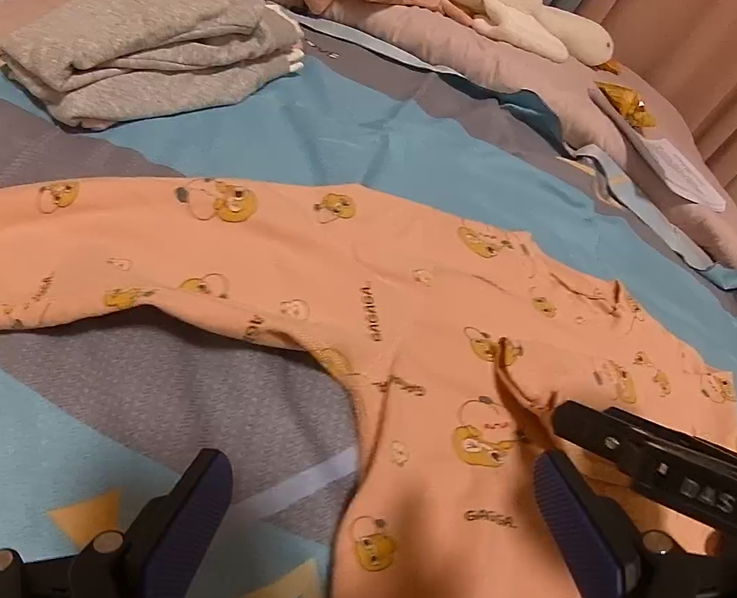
How far off is the spot at pixel (303,532) from whoever took this picture? [inches] Round it.
6 inches, roughly.

Distance of the spot at pixel (303,532) relative to the spot at pixel (478,232)? [inches] Round it.
Roughly 10 inches in a straight line.

Does the spot at pixel (169,177) or the spot at pixel (615,209) sit farther from the camera?
the spot at pixel (615,209)

need distance the spot at pixel (398,399) to the spot at pixel (417,180)
[inches] Round it.
Approximately 8 inches.

Where along the depth axis is the spot at pixel (52,418), counting from the camera? [inches] Round it.
Its depth is about 5 inches.

